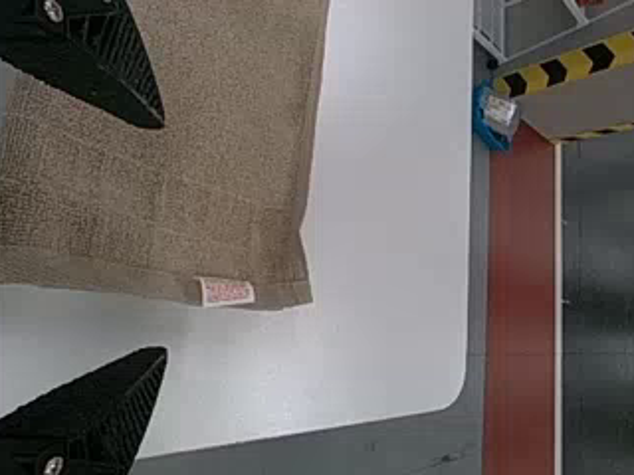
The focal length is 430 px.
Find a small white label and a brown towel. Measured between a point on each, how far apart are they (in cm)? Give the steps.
Small white label: at (224, 291), depth: about 23.5 cm
Brown towel: at (131, 210), depth: about 22.6 cm
Difference in the image plane: about 6.4 cm
Depth difference = 23.5 - 22.6 = 0.9 cm
Total distance = sqrt(difference in the image plane^2 + depth difference^2) = sqrt(6.4^2 + 0.9^2) = 6.5 cm
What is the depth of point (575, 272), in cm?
290.1
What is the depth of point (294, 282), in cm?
27.6
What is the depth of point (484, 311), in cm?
207.2
